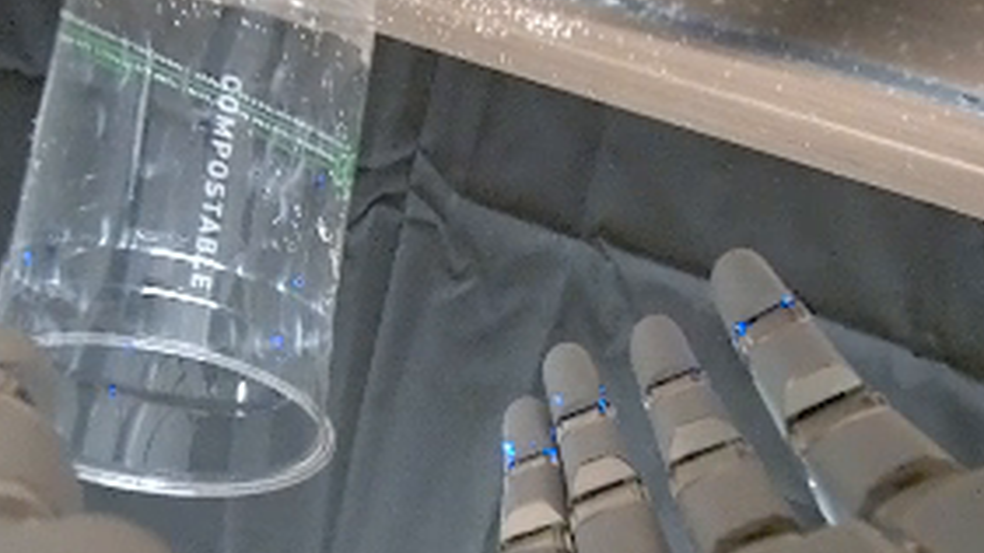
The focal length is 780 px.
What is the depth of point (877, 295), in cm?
42.0
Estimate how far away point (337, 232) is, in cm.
19.3
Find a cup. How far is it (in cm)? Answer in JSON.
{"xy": [176, 243], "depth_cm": 16.6}
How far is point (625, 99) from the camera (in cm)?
37.5
